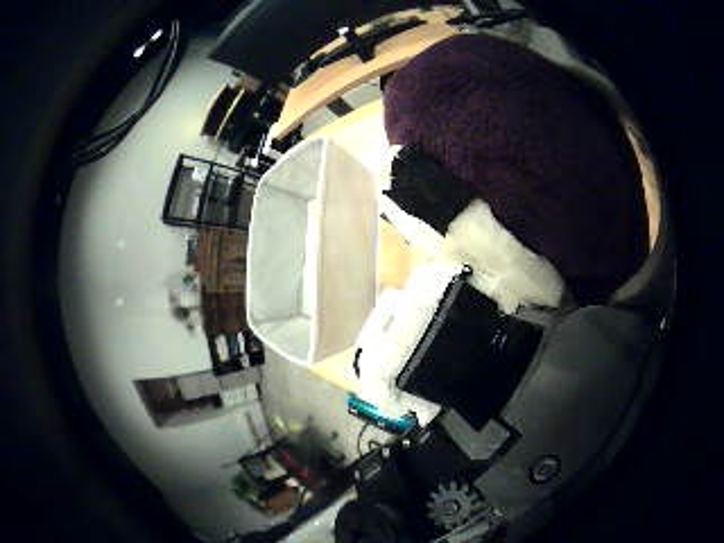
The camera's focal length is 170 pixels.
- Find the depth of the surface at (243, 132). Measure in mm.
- 1649 millimetres.
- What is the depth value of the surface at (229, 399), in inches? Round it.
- 75 inches.
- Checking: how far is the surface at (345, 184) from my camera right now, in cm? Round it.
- 24 centimetres.
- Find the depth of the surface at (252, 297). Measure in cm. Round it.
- 33 centimetres.
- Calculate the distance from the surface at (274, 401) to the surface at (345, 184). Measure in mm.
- 3289 millimetres.
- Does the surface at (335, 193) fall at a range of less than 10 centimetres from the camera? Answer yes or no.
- No.
